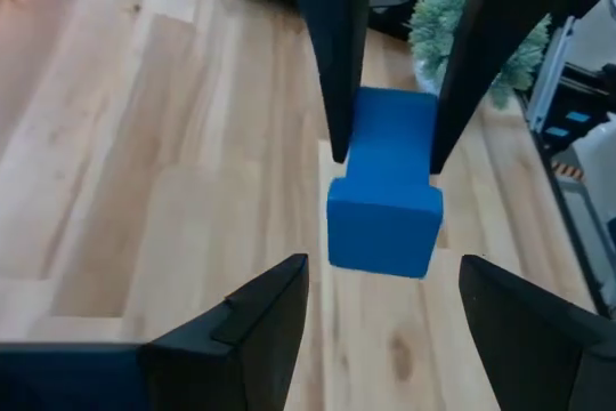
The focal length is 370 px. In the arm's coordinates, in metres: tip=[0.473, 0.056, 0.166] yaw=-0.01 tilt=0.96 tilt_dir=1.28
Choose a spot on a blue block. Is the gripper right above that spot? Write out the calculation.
Blue block: at (383, 200)
Where the gripper would land: (277, 367)
Error right in the picture ≈ -0.011 m (measured in the arm's xy plane; from this camera angle, the point appears right of the landing spot)
Error up in the picture ≈ 0.012 m
Picture right, in the arm's axes = (cos(yaw), sin(yaw)) = (cos(-0.01), sin(-0.01)) = (1.000, -0.010)
Picture up, in the arm's axes = (-sin(yaw), cos(yaw)) = (0.010, 1.000)
Move = error right · picture right + error up · picture up = -0.011 · (1.000, -0.010) + 0.012 · (0.010, 1.000) = (-0.011, 0.012) m
New position = tip + move = (0.473, 0.056) + (-0.011, 0.012) = (0.462, 0.068) m
Length of the move = √((-0.011)² + 0.012²) = 0.016 m
Lined up (within 0.02 m)? 0.016 < 0.02, so yes
